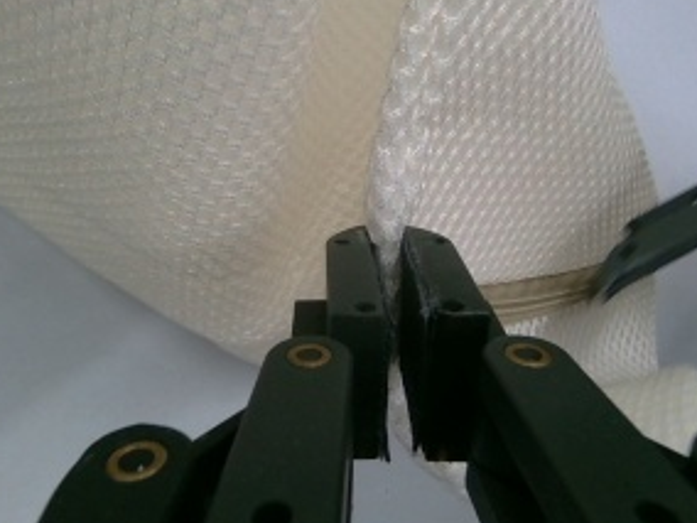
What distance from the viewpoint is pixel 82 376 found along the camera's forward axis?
153mm

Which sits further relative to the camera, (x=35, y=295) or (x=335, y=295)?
(x=35, y=295)

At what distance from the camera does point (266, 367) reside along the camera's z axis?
0.072 m

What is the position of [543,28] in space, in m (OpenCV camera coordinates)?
(0.044, -0.053, 0.122)

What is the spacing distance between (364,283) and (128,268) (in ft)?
0.313

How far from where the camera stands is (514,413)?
0.064 m

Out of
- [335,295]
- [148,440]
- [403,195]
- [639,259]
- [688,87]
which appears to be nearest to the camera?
[148,440]

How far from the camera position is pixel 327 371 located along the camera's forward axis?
71 mm

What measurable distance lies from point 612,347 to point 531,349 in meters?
0.117

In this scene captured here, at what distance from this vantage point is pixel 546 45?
0.124 m

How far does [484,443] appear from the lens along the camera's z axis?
7.8 centimetres

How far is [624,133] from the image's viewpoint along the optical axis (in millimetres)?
151

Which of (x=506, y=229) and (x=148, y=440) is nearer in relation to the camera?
(x=148, y=440)

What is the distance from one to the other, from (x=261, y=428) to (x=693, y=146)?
1.146 feet

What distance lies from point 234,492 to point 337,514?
1.0 centimetres

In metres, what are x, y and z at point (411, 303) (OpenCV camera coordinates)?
(0.011, 0.007, 0.093)

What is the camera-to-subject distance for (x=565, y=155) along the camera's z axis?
0.145 metres
